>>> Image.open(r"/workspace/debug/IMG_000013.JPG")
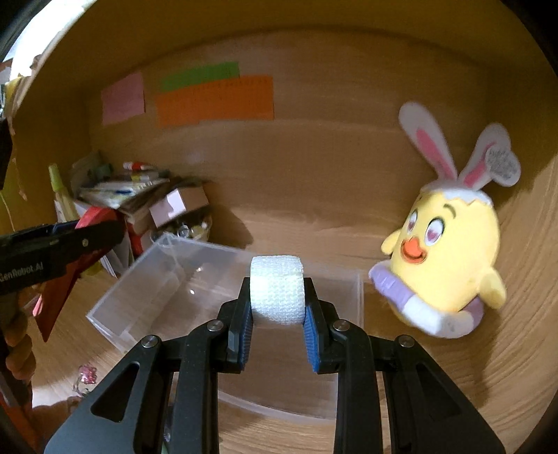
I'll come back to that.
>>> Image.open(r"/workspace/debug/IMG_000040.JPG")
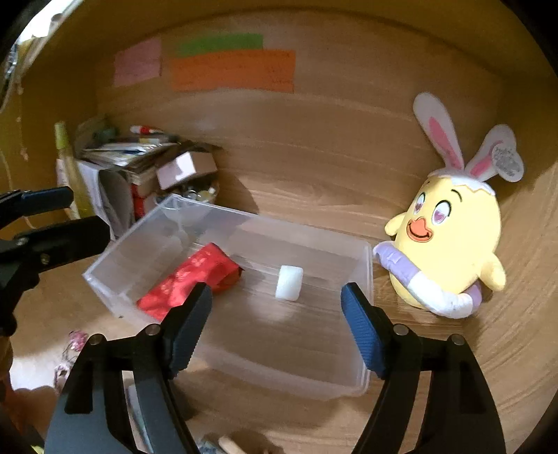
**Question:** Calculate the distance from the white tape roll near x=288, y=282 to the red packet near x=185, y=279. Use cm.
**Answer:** Roughly 11.9 cm

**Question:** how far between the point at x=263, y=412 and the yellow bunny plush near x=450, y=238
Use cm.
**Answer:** Roughly 24.7 cm

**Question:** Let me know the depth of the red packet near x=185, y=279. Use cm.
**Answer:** Roughly 23.2 cm

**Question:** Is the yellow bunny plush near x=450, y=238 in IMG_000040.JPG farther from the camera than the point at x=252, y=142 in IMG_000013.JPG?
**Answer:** No

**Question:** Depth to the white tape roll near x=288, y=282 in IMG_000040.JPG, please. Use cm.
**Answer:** Roughly 22.9 cm

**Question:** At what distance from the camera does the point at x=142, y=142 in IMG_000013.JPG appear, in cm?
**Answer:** Roughly 32.9 cm

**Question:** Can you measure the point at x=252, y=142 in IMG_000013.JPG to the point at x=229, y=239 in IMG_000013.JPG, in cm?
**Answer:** Roughly 18.3 cm

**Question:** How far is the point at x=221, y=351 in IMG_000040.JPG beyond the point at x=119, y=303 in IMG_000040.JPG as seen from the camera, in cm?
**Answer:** Roughly 5.4 cm

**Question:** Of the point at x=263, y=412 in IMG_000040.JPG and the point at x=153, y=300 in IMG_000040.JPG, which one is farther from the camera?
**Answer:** The point at x=153, y=300 in IMG_000040.JPG

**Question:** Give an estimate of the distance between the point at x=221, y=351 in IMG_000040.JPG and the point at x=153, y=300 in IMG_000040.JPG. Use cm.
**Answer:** Roughly 9.8 cm

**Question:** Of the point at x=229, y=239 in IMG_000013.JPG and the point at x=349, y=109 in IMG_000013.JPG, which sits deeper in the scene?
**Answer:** The point at x=229, y=239 in IMG_000013.JPG

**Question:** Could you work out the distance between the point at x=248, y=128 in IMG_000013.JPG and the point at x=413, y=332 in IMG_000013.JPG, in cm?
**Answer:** Roughly 36.1 cm

